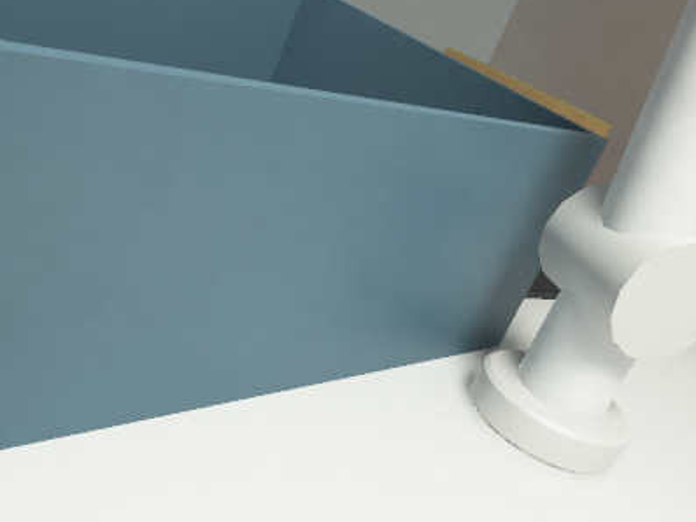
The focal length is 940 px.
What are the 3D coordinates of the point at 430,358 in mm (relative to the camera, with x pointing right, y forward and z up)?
(71, 820, -84)

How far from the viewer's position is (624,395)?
0.935 m

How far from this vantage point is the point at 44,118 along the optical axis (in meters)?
0.406

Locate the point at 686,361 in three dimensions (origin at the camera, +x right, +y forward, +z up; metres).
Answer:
(0.391, 1.106, -0.117)

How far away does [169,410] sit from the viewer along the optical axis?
1.926 feet

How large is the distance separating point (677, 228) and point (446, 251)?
168 millimetres

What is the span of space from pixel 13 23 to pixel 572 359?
54.6cm

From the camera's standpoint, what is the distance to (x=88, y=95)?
0.417 meters

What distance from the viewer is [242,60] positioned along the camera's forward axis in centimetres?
102.5

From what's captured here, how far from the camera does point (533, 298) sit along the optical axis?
1090 millimetres

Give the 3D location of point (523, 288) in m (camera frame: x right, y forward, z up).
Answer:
(0.163, 0.883, -0.025)

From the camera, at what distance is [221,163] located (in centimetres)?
50.2

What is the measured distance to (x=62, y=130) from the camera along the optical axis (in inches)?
16.40

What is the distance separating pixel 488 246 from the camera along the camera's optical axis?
783 mm

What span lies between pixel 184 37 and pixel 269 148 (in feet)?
1.554

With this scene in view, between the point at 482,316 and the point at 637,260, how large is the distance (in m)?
0.202
